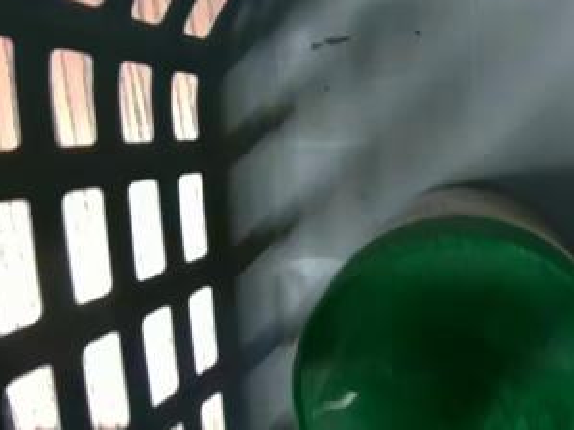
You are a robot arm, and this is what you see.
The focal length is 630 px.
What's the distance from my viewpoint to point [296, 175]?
8.1 inches

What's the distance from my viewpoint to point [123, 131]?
6.4 inches

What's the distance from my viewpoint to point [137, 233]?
6.6 inches

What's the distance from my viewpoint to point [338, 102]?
7.8 inches

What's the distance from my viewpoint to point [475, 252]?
4.3 inches

